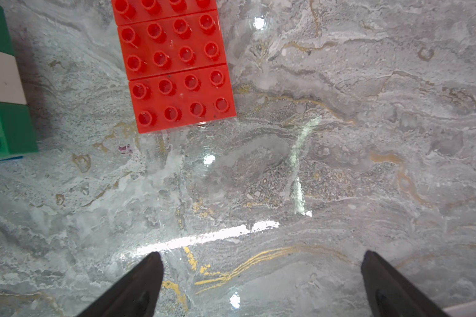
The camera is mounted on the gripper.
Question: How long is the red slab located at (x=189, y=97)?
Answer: 63 mm.

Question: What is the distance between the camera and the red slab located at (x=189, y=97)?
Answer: 134 mm.

